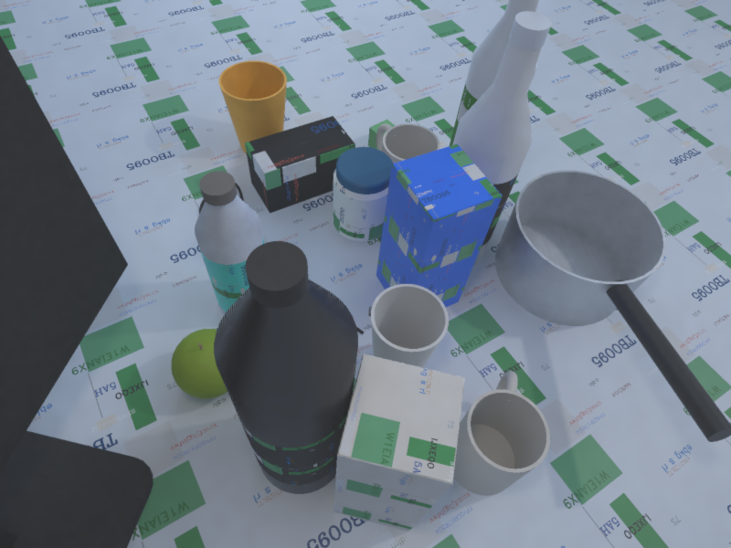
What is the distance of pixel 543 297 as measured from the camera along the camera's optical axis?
572 millimetres

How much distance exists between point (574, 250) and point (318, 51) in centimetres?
56.8

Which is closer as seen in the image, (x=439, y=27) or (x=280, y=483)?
(x=280, y=483)

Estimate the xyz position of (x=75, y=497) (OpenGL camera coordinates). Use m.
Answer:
(-0.262, -0.202, -0.449)

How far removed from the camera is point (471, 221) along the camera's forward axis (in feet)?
1.527

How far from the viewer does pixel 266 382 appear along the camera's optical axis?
0.896 ft

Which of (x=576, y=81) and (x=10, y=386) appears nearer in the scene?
(x=10, y=386)

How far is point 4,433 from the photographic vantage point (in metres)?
0.372

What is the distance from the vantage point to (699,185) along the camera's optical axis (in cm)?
75.5

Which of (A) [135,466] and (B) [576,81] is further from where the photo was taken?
(B) [576,81]

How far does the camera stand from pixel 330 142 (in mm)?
649

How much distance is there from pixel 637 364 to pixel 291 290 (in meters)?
0.494

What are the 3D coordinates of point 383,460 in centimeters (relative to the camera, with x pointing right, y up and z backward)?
(1.1, -11.4, -30.4)

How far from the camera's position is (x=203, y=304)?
582 mm

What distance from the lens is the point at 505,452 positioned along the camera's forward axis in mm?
503

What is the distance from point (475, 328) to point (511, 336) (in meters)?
0.042

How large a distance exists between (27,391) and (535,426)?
0.423 meters

